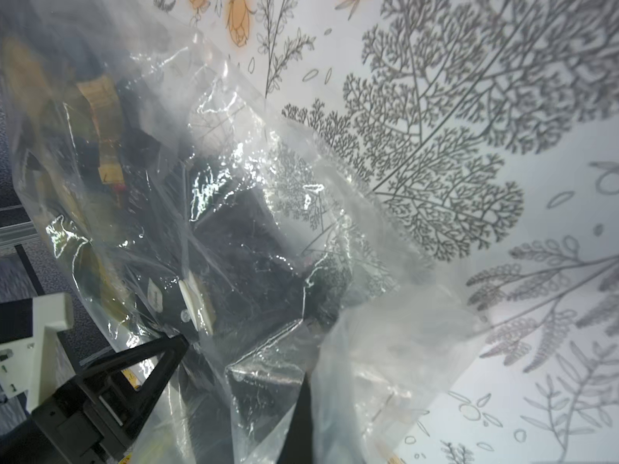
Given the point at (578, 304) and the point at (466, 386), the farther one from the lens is the point at (466, 386).
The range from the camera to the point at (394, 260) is 116 millimetres.
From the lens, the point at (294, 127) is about 129 millimetres away.
